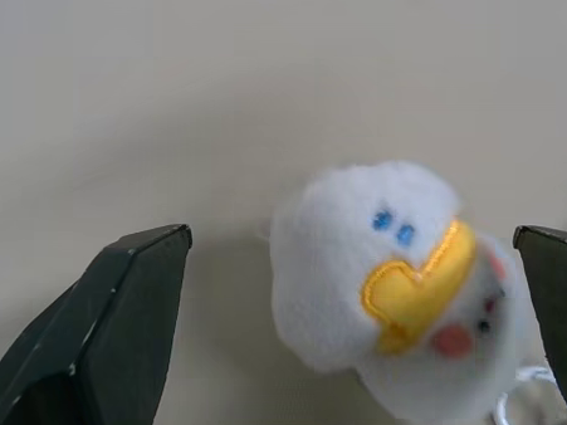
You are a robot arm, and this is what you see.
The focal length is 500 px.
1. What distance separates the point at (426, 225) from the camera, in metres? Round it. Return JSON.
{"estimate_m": 0.11}
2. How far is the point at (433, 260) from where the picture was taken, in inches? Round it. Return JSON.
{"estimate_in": 4}
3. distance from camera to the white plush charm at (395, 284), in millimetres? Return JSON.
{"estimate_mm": 107}
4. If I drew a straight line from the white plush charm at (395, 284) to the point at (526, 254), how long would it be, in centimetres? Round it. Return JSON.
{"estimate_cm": 3}
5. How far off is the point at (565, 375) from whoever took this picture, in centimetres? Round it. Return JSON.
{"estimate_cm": 8}
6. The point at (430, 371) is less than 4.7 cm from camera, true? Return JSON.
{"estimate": false}
